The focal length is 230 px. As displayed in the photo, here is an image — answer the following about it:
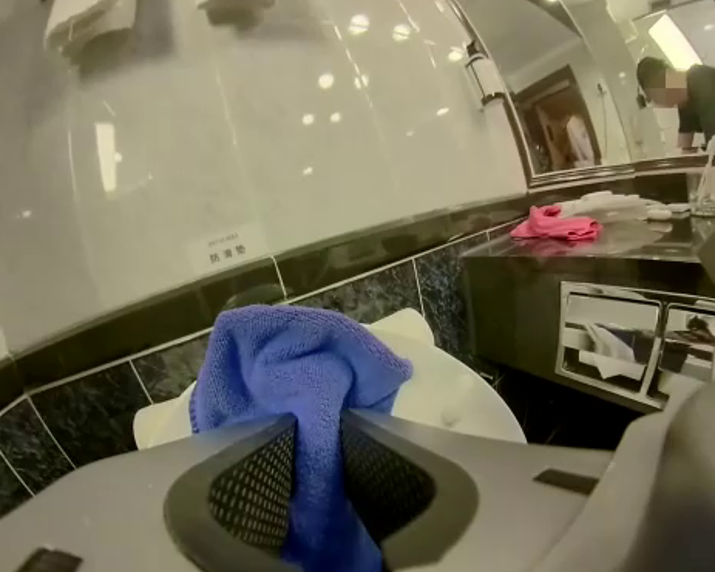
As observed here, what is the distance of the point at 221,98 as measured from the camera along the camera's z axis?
23.9cm

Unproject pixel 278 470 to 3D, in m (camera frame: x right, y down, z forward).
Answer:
(-0.028, 0.073, 0.073)

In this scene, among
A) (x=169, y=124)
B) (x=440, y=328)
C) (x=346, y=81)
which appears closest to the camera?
(x=169, y=124)

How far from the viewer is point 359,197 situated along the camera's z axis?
0.349m

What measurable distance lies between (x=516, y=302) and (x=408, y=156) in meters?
0.315

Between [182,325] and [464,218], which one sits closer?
[182,325]

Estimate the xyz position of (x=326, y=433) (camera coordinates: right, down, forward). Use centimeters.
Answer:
(-1.2, 6.5, 9.1)

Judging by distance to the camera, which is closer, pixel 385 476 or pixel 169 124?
pixel 385 476

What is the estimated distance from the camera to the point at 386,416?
9.4 cm

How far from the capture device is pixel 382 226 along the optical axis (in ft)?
1.218

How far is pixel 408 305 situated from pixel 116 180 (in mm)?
479

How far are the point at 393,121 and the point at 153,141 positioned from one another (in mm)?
375

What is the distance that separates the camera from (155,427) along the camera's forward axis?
18.3 centimetres

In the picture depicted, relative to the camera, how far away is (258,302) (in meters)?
0.289

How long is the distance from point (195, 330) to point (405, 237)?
0.348 meters

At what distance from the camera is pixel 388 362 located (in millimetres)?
115

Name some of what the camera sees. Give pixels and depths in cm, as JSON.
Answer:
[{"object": "blue terry cloth", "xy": [297, 368], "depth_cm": 9.6}]

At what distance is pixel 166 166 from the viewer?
0.218 meters
